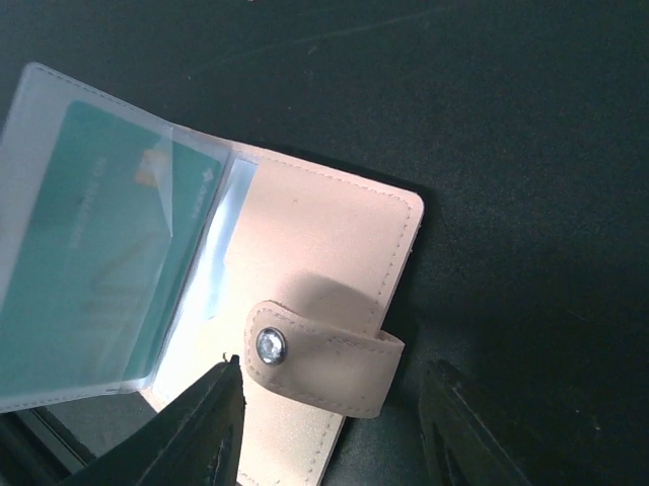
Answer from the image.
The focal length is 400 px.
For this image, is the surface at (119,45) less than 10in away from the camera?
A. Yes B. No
A
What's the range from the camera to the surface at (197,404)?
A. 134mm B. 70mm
B
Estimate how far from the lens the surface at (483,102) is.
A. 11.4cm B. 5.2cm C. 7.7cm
A
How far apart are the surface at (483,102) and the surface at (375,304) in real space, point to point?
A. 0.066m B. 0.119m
A
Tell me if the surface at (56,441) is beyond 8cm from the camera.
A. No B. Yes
B
